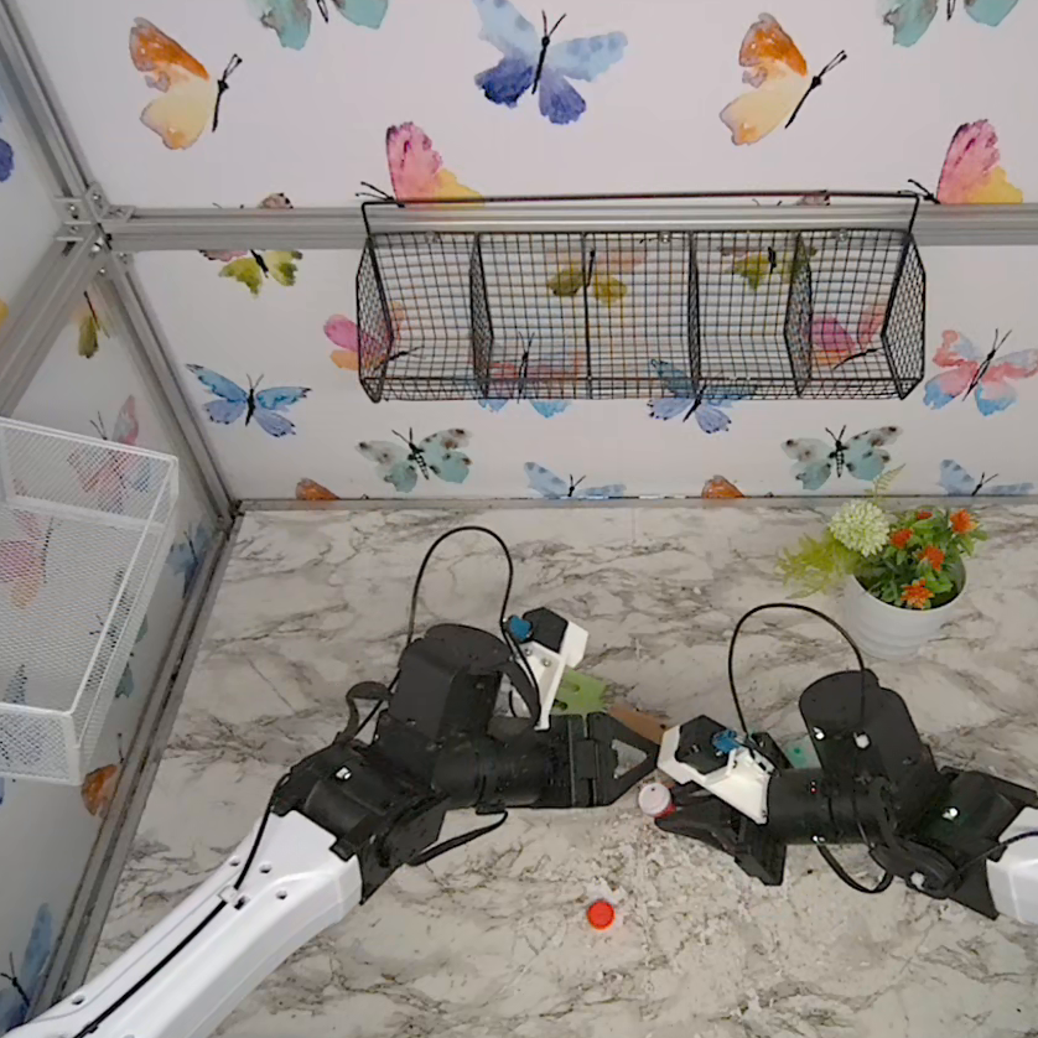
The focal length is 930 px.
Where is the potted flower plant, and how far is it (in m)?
(897, 571), 0.997 m
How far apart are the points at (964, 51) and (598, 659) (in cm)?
70.2
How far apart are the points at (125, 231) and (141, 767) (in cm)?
57.2
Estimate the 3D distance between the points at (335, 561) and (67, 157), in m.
0.51
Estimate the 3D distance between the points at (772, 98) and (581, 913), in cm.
79.4
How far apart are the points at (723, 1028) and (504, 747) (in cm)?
37.3
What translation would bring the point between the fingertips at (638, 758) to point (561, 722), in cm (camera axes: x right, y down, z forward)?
-5.6, -4.1, -8.7
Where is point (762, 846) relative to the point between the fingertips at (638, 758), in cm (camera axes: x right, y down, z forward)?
9.1, 5.6, -5.3
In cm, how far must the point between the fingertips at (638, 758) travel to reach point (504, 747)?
13.9
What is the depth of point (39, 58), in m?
0.84
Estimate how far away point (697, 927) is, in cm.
88.3
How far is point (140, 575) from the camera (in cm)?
70.7
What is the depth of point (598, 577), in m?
1.16
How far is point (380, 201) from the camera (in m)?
0.95
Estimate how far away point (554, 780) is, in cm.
66.2
